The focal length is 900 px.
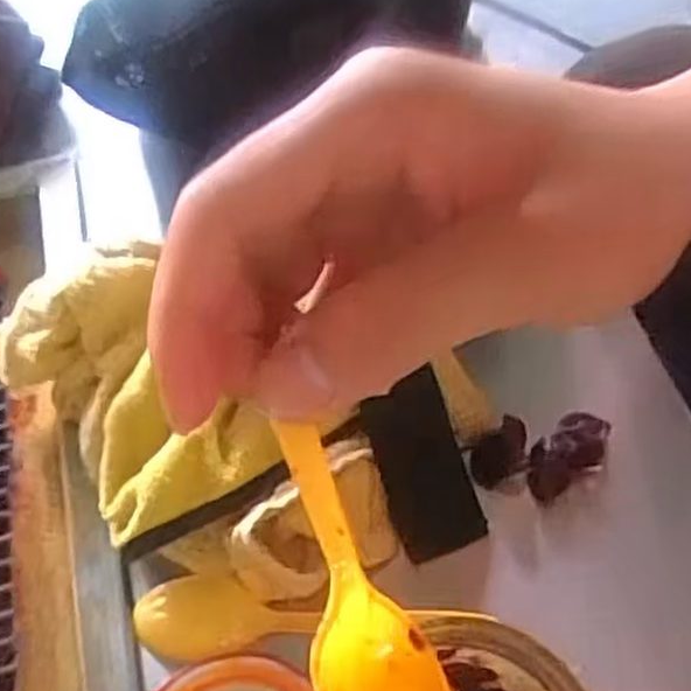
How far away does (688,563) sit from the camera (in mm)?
500

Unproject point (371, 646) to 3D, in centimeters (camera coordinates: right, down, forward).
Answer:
(0.6, 7.1, 21.4)

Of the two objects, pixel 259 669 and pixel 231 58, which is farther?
pixel 231 58

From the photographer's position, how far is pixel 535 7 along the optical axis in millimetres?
1363

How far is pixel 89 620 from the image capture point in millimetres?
333

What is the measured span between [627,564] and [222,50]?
1.154 feet

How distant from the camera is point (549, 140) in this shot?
8.09 inches

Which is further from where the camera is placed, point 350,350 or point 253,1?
point 253,1

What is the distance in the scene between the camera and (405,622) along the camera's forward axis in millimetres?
214

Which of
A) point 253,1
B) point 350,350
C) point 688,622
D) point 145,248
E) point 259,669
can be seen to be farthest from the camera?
point 688,622

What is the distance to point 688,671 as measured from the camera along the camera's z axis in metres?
0.494

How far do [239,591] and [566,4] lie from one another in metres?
1.281

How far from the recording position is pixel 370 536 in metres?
0.345

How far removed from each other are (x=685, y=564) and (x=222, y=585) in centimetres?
28.9

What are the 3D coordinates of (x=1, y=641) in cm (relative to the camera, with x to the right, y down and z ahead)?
(-13.5, 11.7, 35.9)

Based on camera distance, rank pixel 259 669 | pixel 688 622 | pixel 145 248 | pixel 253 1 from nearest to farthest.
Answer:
pixel 259 669 < pixel 145 248 < pixel 253 1 < pixel 688 622

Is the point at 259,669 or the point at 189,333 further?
the point at 259,669

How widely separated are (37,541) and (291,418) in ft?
0.711

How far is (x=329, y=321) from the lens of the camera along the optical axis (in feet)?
0.629

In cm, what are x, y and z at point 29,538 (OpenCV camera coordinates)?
(-13.1, 8.0, 37.8)

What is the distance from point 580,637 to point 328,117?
0.402 m

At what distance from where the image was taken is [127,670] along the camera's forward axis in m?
0.325

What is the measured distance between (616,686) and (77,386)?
33.6 centimetres
